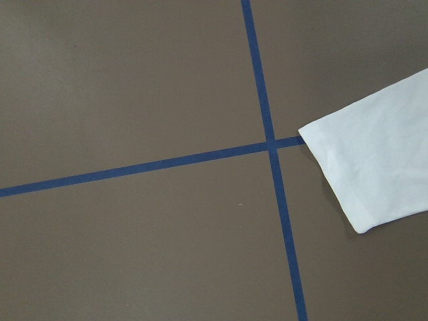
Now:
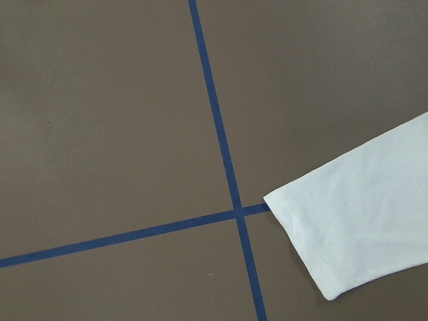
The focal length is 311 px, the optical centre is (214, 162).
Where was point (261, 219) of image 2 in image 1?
[294, 151]
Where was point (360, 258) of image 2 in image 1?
[395, 194]
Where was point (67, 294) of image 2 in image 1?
[101, 217]
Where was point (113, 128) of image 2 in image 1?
[142, 53]
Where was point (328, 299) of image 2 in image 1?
[358, 232]
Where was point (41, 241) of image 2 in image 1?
[74, 166]
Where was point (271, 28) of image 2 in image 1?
out of view
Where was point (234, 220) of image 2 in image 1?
[266, 152]
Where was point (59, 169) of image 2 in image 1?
[88, 95]
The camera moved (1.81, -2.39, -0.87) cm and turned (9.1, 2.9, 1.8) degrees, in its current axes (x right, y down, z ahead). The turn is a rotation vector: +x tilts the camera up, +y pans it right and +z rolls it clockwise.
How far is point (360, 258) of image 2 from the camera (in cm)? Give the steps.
In image 1: (395, 194)
Lens distortion: small
With the camera's turn undone = (395, 194) rotated by (-9.1, -2.9, -1.8) degrees = (381, 238)
Shift in x = 381 - 360 = 21 px
Pixels from centre = 381 - 214 = 167 px
Depth = (focal length × move right - pixels from centre × move ahead) / shift = (311 × 1.81 - 167 × (-0.87)) / 21 = (562.91 - (-145.29)) / 21 = 708.2 / 21 = 33.7 cm
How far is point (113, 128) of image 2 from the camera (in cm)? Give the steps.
In image 1: (142, 53)
Lens distortion: small
With the camera's turn undone = (142, 53) rotated by (-9.1, -2.9, -1.8) degrees = (126, 107)
Shift in y = 107 - 128 = -21 px
Pixels from centre = 107 - 162 = -55 px
Depth = (focal length × move down - pixels from centre × move ahead) / shift = (311 × (-2.39) - (-55) × (-0.87)) / (-21) = (-743.29 - 47.85) / (-21) = -791.14 / (-21) = 37.7 cm
